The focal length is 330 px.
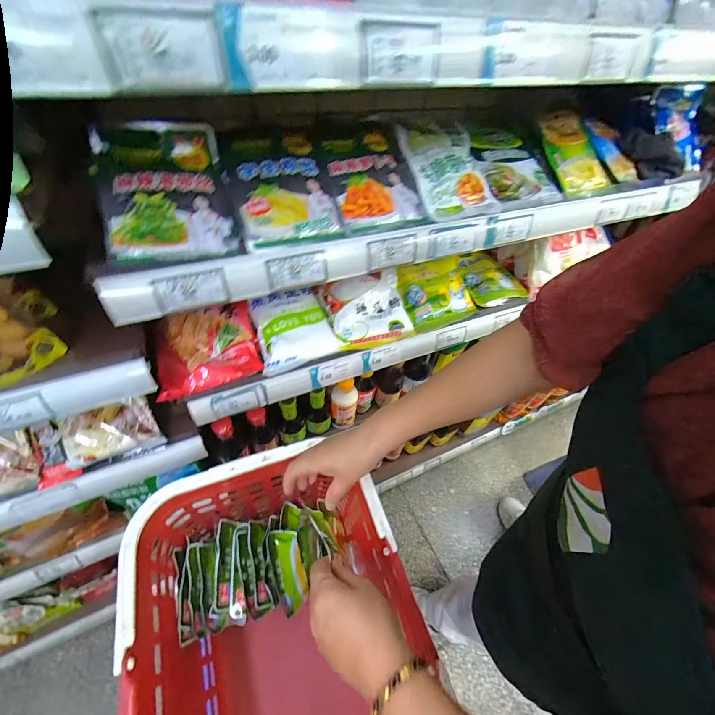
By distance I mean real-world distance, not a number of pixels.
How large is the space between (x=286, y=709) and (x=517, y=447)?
3.479 feet

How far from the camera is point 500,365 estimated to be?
1.138 ft

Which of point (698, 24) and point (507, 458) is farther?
point (507, 458)

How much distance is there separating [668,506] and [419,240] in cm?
32.6

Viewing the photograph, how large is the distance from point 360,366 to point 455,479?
0.861 m

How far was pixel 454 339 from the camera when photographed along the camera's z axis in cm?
59.6

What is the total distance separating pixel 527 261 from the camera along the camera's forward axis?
689mm

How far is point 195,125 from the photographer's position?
0.337m

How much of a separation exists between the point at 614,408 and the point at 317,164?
0.374m

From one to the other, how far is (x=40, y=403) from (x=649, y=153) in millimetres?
887

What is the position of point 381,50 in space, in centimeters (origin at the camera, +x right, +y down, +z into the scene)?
(1.7, -22.1, 23.9)

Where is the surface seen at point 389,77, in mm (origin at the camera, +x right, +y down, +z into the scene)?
(24, -211, 250)

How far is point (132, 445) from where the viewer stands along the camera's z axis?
1.557ft

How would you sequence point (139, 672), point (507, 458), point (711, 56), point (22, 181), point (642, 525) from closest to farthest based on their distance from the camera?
point (642, 525), point (22, 181), point (139, 672), point (711, 56), point (507, 458)

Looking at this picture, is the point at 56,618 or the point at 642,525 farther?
the point at 56,618

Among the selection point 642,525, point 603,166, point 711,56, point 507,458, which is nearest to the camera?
point 642,525

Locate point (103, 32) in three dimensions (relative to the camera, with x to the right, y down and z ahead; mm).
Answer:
(-140, -178, 183)

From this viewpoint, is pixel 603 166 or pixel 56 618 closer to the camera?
pixel 603 166

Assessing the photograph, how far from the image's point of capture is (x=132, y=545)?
1.223ft

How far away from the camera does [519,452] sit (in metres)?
1.264

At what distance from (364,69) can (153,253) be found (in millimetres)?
231

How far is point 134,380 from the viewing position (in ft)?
1.197

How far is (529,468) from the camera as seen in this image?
125.4cm
